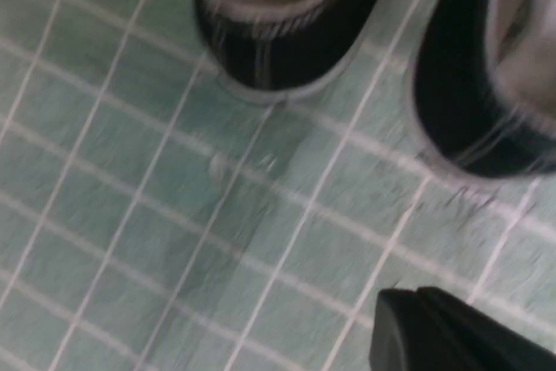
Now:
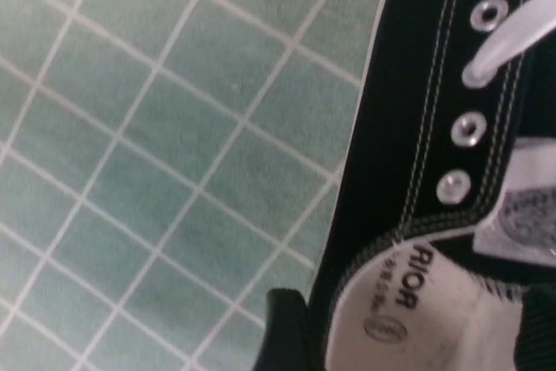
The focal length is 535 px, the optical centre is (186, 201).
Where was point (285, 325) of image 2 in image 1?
on the gripper
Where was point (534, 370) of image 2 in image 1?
on the gripper
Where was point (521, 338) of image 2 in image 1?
on the gripper
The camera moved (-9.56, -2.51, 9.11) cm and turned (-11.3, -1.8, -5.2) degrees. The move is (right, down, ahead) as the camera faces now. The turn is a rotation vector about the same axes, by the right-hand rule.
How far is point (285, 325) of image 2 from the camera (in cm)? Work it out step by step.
Match in image 1: it moves with the camera, so can't triangulate
Depth ≈ 10.7 cm
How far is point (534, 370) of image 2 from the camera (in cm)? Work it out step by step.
Match in image 1: it moves with the camera, so can't triangulate
Depth ≈ 10.2 cm
